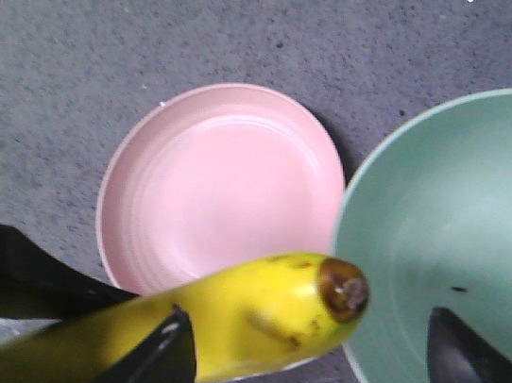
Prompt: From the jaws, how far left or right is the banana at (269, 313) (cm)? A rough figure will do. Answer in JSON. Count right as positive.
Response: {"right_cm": -1}

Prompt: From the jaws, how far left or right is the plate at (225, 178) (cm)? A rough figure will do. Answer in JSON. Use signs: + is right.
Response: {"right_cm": -6}

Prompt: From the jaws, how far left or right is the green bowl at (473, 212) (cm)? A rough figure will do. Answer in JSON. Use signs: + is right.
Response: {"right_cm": 11}

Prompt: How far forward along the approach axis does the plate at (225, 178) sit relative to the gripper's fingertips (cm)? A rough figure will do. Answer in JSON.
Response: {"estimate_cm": 26}

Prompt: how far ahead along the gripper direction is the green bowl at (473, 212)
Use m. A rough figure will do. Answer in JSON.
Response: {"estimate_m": 0.19}

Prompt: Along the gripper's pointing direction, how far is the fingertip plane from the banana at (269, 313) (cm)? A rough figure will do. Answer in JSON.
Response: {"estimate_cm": 2}

